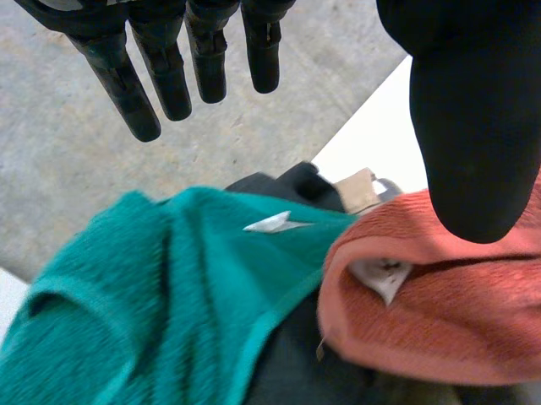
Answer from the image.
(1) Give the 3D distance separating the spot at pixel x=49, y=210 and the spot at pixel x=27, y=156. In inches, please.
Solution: 3.3 inches
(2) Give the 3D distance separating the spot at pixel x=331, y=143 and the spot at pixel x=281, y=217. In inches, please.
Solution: 15.3 inches
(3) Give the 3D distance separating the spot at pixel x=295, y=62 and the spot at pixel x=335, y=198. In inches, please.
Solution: 14.7 inches
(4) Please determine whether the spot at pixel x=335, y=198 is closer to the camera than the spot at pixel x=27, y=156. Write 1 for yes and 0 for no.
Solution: 1
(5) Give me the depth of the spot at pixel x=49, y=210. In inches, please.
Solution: 19.9 inches
